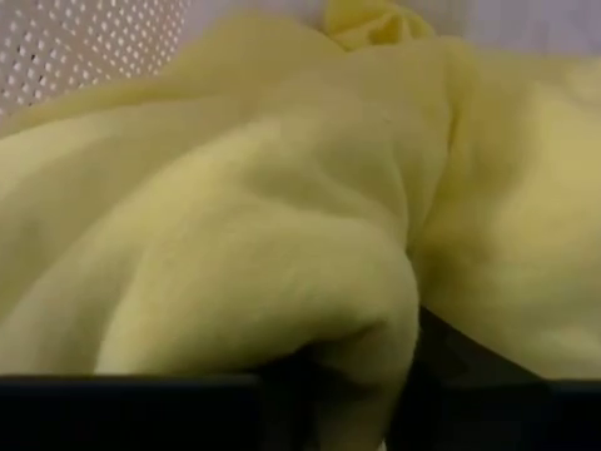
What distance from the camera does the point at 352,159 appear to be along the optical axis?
0.237 ft

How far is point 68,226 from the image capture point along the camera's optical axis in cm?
7.6

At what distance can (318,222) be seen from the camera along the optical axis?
0.210 feet

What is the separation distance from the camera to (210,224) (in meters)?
0.06

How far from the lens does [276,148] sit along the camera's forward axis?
0.07 m

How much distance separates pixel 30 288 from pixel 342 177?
0.204 feet

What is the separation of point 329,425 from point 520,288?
73 mm

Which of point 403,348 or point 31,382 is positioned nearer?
point 31,382

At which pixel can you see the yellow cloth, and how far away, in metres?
(357, 312), 0.058 metres

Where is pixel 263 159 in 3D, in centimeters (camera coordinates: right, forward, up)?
(-0.6, 6.5, 1.0)

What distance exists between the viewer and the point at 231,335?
0.06 m

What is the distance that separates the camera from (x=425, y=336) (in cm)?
7.1

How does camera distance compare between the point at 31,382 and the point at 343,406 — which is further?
the point at 343,406

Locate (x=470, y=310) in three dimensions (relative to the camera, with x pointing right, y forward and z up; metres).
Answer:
(0.049, 0.116, -0.024)

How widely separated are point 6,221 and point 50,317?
0.073 feet

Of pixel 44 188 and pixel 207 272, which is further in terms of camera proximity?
pixel 44 188

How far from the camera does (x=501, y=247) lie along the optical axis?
0.11m
